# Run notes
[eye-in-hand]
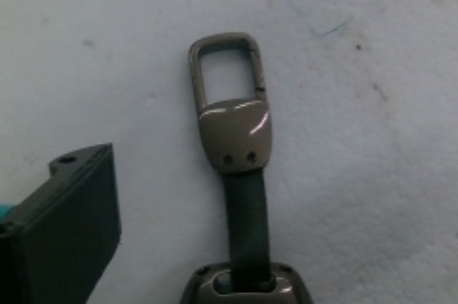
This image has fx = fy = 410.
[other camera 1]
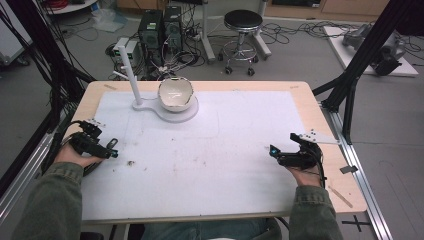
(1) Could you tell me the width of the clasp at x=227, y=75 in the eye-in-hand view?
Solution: 2.0 centimetres wide.
